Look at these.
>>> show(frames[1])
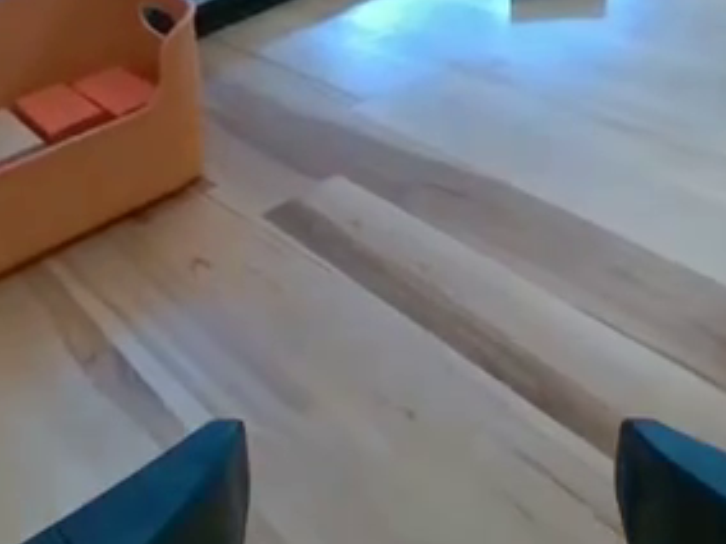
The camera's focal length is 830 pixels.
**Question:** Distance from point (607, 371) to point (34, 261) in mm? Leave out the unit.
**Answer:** 258

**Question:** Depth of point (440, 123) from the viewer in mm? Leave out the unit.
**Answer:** 420

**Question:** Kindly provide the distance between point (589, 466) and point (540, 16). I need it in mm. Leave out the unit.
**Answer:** 340

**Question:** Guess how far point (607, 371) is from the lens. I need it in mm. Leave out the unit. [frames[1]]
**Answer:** 271

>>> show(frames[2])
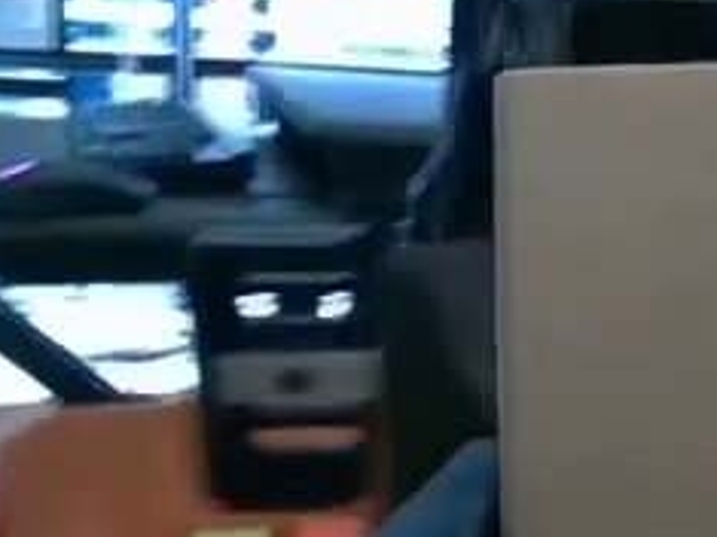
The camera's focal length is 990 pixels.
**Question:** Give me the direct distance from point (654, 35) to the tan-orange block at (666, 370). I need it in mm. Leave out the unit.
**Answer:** 125

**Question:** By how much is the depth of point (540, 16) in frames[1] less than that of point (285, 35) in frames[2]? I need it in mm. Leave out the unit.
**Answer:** 2442

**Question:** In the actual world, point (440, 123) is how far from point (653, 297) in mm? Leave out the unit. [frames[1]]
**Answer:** 163

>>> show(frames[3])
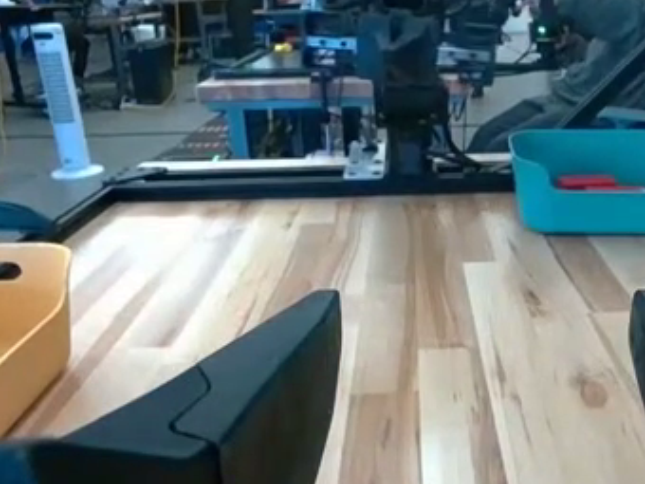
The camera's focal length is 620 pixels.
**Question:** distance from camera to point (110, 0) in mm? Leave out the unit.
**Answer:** 4809

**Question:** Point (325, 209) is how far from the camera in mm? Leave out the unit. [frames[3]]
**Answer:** 724

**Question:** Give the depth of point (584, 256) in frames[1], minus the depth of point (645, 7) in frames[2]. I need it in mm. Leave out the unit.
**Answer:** 134

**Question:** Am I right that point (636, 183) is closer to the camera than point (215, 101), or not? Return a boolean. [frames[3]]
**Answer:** true

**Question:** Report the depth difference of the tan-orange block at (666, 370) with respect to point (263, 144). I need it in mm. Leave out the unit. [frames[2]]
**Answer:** -958

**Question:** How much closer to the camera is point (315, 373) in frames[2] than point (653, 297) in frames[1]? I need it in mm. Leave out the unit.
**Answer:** 105

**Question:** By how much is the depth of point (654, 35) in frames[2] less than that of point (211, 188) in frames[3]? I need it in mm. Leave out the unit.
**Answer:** 599

